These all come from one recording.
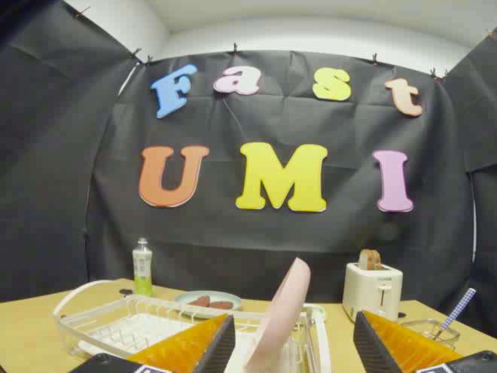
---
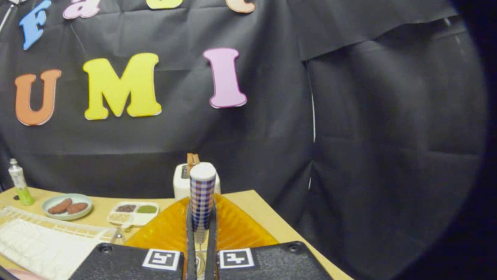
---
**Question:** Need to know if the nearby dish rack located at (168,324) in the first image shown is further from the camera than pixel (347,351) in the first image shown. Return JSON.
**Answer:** {"value": true}

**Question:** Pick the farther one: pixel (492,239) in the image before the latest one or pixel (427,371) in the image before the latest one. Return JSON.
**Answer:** {"value": "pixel (492,239) in the image before the latest one"}

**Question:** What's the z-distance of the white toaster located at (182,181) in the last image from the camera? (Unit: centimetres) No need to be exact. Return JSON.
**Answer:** {"value_cm": 48}

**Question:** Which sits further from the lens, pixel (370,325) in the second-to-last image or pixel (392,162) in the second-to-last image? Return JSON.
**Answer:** {"value": "pixel (392,162) in the second-to-last image"}

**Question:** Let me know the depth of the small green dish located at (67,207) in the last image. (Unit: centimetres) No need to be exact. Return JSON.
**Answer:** {"value_cm": 42}

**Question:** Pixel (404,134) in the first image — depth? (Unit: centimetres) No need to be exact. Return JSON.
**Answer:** {"value_cm": 94}

